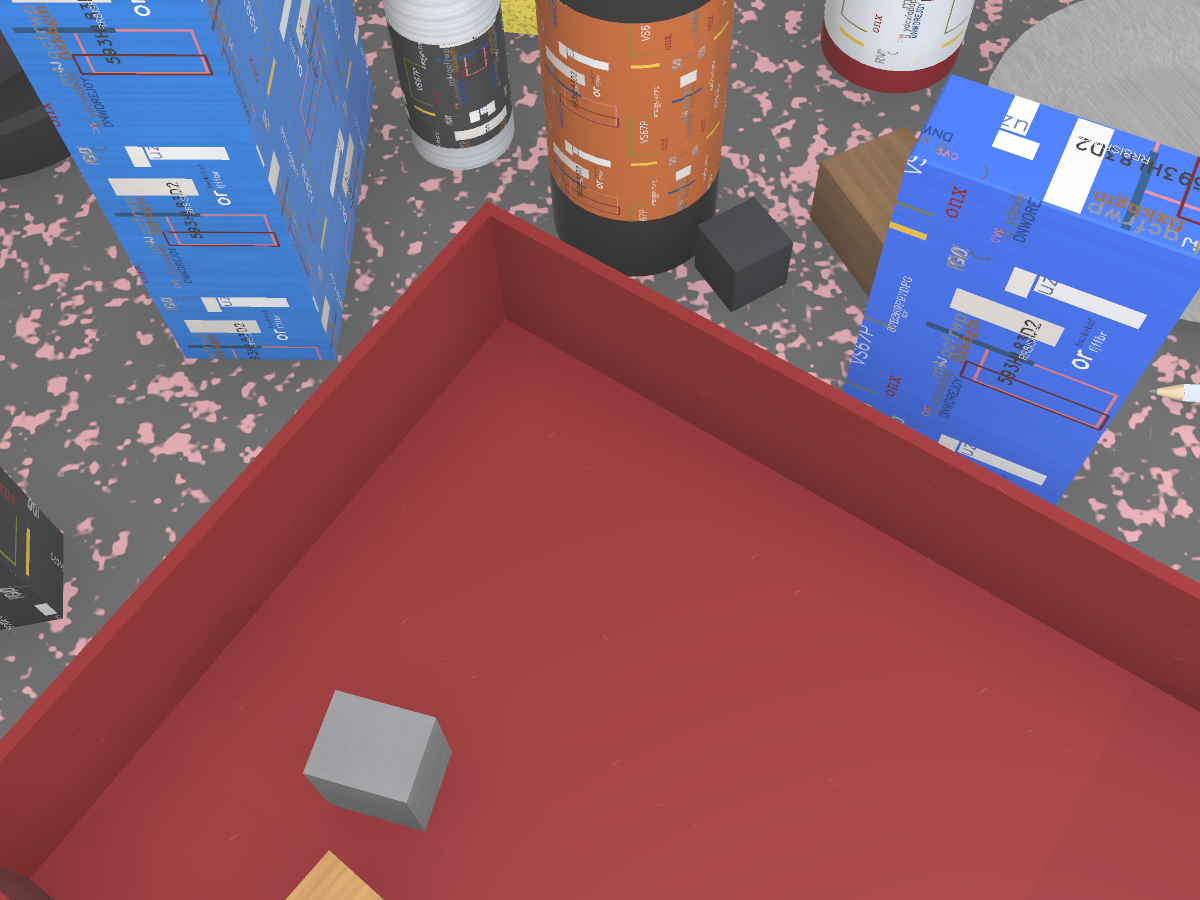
I'm checking: the point at (307, 704) further than 40 in from the camera?
No
For the log: distance between the block at (742, 254) and the box at (1025, 282)? Give it in inches.
6.2 in
What's the front-to-back distance from the box at (1025, 282) to the block at (742, 254), relative to the camera? Give it in inches.
5.2 in
Which one is closer up, the point at (310, 171) or the point at (308, 877)?
The point at (308, 877)
